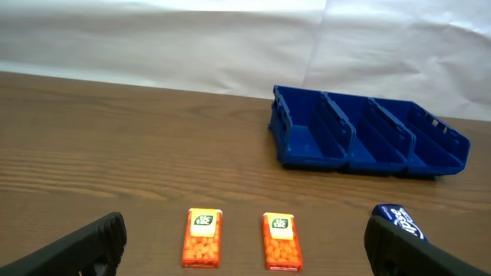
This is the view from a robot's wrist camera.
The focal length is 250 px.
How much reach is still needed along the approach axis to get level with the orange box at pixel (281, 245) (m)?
~0.118 m
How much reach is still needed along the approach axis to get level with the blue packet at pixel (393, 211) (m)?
~0.178 m
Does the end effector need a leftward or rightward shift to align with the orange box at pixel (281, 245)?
right
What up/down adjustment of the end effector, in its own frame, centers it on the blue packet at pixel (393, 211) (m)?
0.147 m down
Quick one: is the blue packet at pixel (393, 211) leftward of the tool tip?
no
